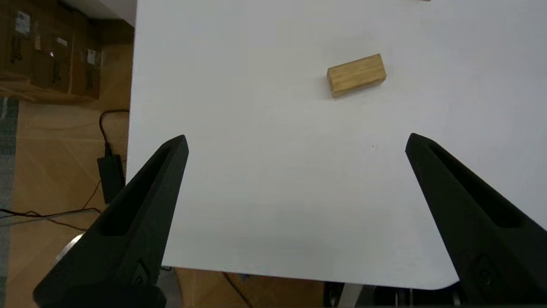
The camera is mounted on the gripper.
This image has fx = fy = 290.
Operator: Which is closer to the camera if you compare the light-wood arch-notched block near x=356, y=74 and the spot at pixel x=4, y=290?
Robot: the light-wood arch-notched block near x=356, y=74
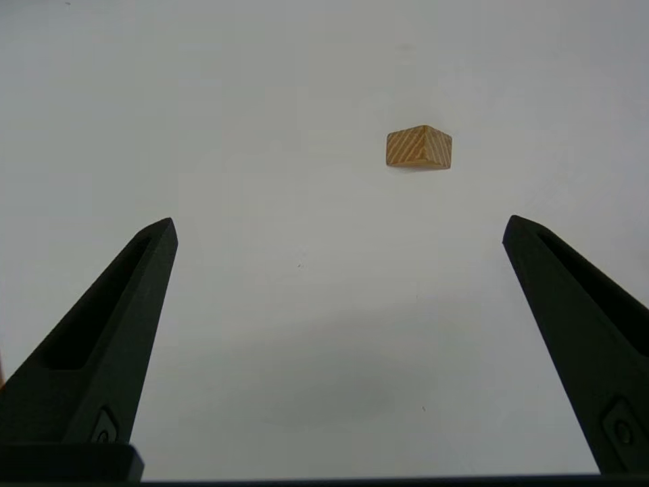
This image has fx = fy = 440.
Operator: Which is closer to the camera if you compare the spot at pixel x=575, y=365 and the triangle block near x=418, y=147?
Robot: the spot at pixel x=575, y=365
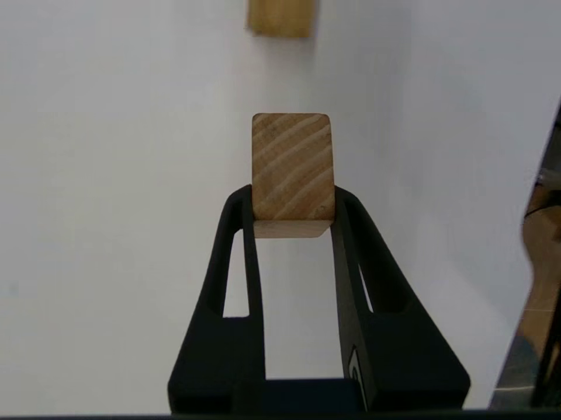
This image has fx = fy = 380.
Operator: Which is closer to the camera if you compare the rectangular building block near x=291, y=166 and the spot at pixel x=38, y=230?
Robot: the rectangular building block near x=291, y=166
